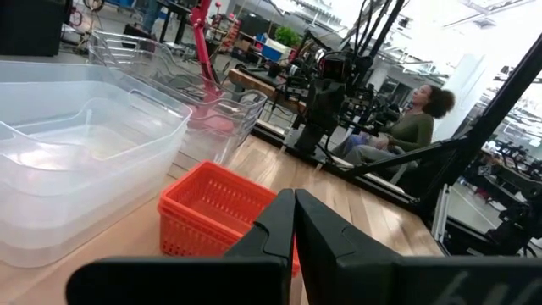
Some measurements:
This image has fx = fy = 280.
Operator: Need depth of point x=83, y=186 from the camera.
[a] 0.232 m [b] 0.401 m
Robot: [a] 0.232 m
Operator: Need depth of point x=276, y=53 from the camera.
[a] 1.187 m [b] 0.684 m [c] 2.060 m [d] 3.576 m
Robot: [c] 2.060 m
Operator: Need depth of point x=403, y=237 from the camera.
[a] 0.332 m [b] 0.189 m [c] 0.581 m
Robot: [c] 0.581 m
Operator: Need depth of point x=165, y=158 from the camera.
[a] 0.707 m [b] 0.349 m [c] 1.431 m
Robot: [b] 0.349 m
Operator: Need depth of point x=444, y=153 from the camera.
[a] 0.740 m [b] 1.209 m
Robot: [a] 0.740 m
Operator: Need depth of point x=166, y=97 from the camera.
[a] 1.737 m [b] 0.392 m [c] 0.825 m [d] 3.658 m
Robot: [b] 0.392 m
